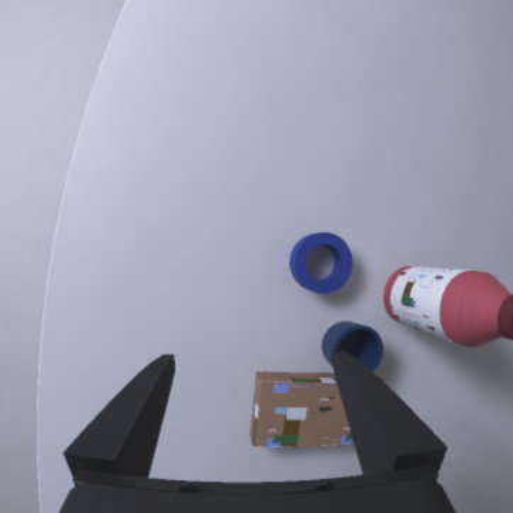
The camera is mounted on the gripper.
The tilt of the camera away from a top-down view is 9°.
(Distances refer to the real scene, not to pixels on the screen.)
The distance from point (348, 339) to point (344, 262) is 7.4 centimeters.
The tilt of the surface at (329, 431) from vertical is 90°.
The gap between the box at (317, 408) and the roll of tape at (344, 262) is 7.6 centimeters.
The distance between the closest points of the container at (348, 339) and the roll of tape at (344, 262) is 3.2 centimeters.
